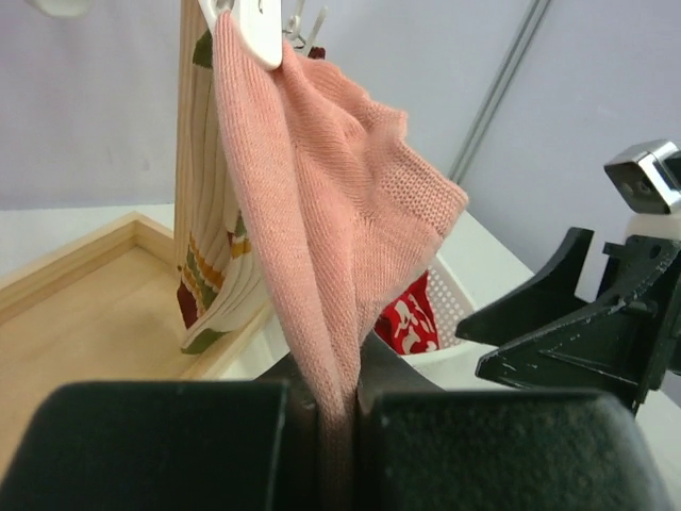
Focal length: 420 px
In the depth comparison of the spot at pixel (x=162, y=167) and the spot at pixel (x=80, y=44), the closer one is the spot at pixel (x=80, y=44).
In the depth comparison of the spot at pixel (x=451, y=191) and the spot at pixel (x=569, y=180), the closer one is the spot at pixel (x=451, y=191).
In the depth comparison of the spot at pixel (x=543, y=380) and the spot at pixel (x=346, y=195), the closer one is the spot at pixel (x=346, y=195).
distance from the spot at pixel (x=569, y=180) to the spot at pixel (x=80, y=44) is roughly 83.1 cm
The spot at pixel (x=352, y=307) has a depth from the camera of 9.1 cm.
The direct distance between the spot at pixel (x=543, y=380) and the spot at pixel (x=162, y=167) works out to 62.8 cm.
The distance separating the spot at pixel (x=346, y=195) and the spot at pixel (x=352, y=307) is roughly 3.0 cm.
